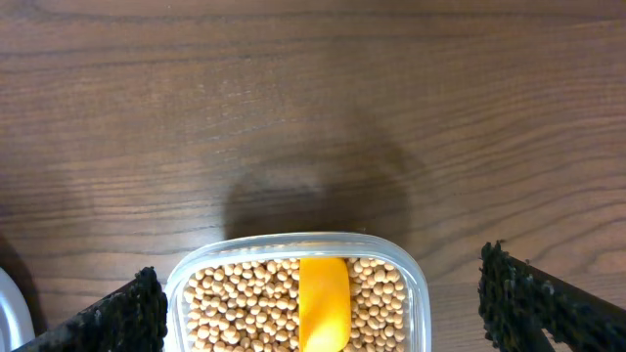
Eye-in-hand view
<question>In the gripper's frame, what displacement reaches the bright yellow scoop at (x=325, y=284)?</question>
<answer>0.9 cm to the right, then 6.6 cm down, then 7.2 cm forward</answer>
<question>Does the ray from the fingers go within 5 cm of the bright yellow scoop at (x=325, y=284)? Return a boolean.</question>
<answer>false</answer>
